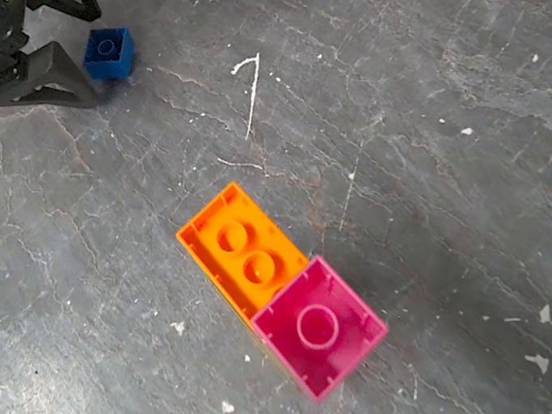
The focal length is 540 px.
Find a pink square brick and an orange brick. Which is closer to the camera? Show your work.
Pink square brick: at (319, 327), depth ~ 17.8 cm
Orange brick: at (238, 246), depth ~ 21.5 cm
Compare the depths: 17.8 < 21.5
Closer: pink square brick
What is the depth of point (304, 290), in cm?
18.4
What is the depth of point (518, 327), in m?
0.296
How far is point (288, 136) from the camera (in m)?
0.376
